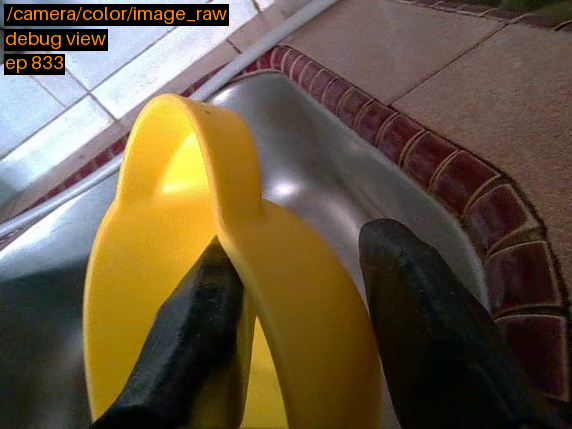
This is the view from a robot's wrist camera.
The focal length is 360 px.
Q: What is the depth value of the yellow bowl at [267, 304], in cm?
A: From the lens, the yellow bowl at [267, 304] is about 6 cm away.
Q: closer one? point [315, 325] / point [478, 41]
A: Of point [315, 325] and point [478, 41], the one in front from the camera's view is point [315, 325].
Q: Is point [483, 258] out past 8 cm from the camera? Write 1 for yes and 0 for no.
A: 1
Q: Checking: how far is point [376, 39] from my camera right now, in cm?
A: Point [376, 39] has a depth from the camera of 21 cm.
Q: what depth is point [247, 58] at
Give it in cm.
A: Point [247, 58] is at a depth of 28 cm.
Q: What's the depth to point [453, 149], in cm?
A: Point [453, 149] sits 13 cm from the camera.
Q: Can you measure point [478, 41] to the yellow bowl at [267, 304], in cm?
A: Between point [478, 41] and the yellow bowl at [267, 304], the distance is 16 cm.
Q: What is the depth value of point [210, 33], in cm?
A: From the lens, point [210, 33] is about 36 cm away.
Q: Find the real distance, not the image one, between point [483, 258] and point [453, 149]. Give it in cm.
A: distance from point [483, 258] to point [453, 149] is roughly 4 cm
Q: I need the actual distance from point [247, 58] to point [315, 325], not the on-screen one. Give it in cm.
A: A string stretched from point [247, 58] to point [315, 325] would measure 25 cm.
